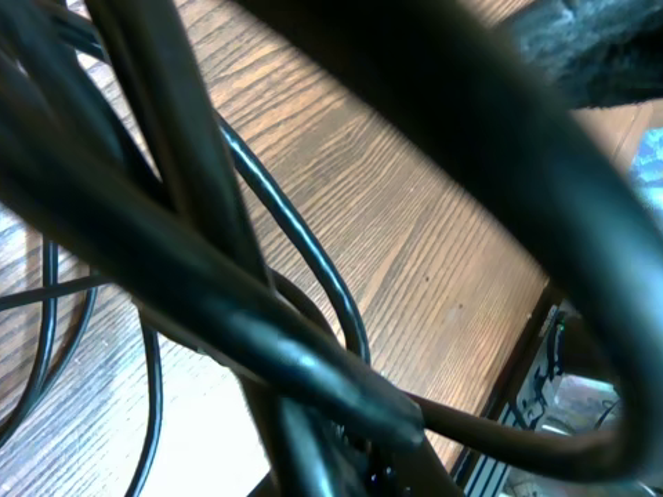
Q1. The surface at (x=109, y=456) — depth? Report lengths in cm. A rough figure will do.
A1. About 22 cm

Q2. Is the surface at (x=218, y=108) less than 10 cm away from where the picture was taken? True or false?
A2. False

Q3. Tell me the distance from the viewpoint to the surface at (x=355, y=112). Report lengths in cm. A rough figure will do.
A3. About 31 cm

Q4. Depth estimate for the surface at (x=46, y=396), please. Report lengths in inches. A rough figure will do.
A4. About 8 in

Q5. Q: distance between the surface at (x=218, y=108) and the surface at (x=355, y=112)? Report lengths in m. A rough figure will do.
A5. About 0.10 m

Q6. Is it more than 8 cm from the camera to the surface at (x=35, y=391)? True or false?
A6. True

